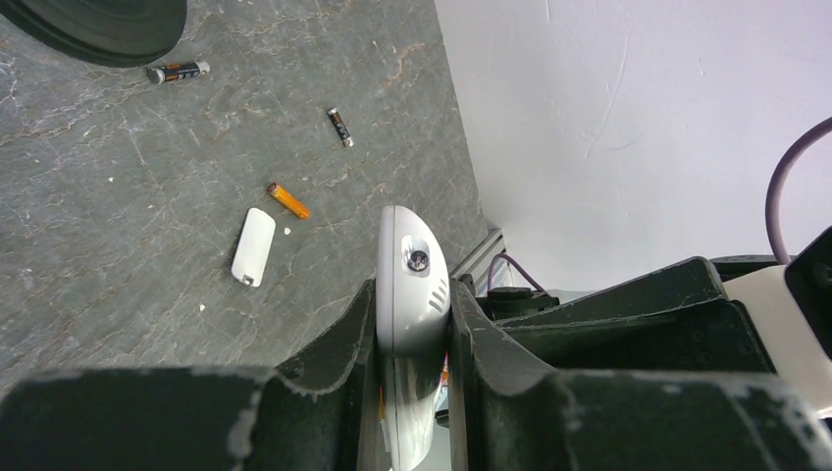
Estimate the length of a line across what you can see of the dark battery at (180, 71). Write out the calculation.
True size ≈ 4.2 cm
Edges: (148, 76), (209, 67)
Size in pixels = √((209 - 148)² + (76 - 67)²) = 62 px
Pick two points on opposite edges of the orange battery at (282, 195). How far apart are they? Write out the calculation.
True size ≈ 4.3 cm
Edges: (269, 185), (307, 216)
Size in pixels = √((307 - 269)² + (216 - 185)²) = 49 px
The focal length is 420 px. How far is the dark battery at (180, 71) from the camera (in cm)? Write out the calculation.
Distance from the camera = focal length · true size / size in pixels = 420 · 4.2 / 62 = 28.5 cm
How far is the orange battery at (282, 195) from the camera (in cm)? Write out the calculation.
Distance from the camera = focal length · true size / size in pixels = 420 · 4.3 / 49 = 36.9 cm
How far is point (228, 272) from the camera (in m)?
0.31
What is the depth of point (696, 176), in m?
0.67
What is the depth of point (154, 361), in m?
0.26
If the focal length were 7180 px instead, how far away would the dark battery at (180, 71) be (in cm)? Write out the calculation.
Distance from the camera = focal length · true size / size in pixels = 7180 · 4.2 / 62 = 486.4 cm
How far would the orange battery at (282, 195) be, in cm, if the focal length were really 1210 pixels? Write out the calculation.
Distance from the camera = focal length · true size / size in pixels = 1210 · 4.3 / 49 = 106.2 cm
